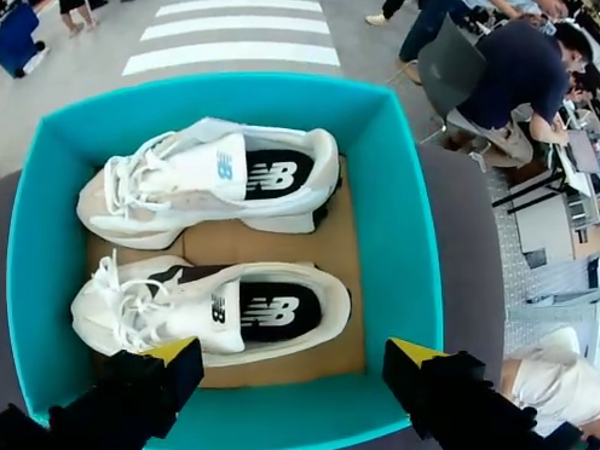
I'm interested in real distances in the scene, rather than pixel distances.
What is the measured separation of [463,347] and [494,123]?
1.011 metres

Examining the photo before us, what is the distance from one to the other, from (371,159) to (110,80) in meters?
1.877

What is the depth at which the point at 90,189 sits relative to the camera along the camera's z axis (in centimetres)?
20.0

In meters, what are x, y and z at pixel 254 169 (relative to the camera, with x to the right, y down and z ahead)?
(-0.047, -0.059, 0.262)

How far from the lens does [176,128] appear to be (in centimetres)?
23.8

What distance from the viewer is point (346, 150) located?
0.325 metres

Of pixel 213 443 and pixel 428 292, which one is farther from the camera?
pixel 428 292

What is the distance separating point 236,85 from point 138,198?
0.129 meters

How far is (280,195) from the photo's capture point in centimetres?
26.5

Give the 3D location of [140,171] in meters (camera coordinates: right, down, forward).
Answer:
(-0.145, -0.053, 0.199)

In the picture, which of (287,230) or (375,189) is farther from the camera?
(287,230)

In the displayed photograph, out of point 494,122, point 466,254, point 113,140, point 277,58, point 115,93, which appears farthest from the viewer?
point 277,58

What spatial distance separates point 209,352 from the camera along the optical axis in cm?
16.4

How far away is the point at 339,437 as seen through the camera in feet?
0.436

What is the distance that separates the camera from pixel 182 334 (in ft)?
0.548

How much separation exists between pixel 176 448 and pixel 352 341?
227 mm

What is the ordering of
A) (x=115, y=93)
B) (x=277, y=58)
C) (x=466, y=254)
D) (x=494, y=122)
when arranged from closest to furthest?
(x=115, y=93)
(x=466, y=254)
(x=494, y=122)
(x=277, y=58)

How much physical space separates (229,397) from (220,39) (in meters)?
1.961

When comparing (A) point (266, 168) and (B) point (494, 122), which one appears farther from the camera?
(B) point (494, 122)

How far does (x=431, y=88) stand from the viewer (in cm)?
90.6

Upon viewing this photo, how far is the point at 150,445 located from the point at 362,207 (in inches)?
12.45

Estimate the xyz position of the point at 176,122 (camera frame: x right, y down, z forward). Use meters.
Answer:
(-0.127, -0.110, 0.229)

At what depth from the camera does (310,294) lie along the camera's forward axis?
24.0 cm
